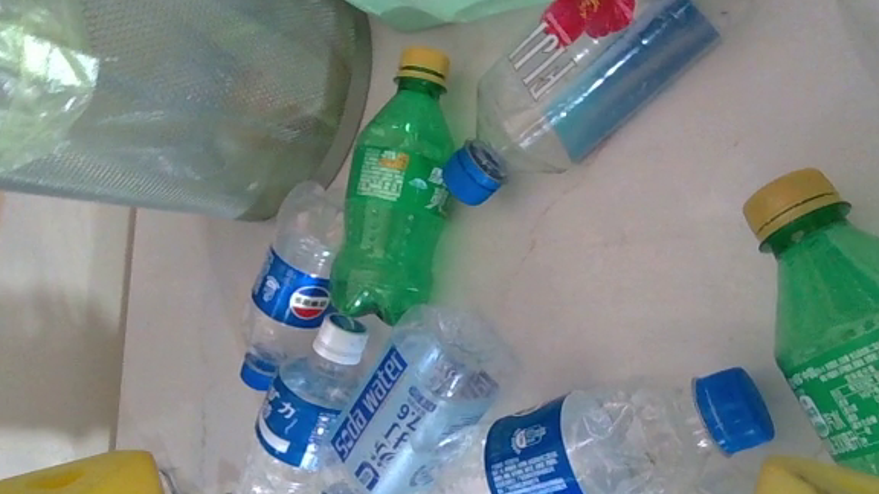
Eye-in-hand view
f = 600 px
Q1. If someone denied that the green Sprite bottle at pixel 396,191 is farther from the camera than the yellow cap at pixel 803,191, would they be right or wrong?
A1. Wrong.

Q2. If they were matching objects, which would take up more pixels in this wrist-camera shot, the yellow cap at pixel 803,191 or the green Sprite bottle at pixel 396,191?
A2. The yellow cap.

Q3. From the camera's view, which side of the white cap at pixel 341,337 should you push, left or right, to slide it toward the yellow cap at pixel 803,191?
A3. Left.

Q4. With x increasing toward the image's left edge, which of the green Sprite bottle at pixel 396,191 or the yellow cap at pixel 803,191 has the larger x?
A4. The green Sprite bottle.

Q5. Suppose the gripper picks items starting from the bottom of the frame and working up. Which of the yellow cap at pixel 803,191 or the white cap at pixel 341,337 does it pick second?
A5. The yellow cap.

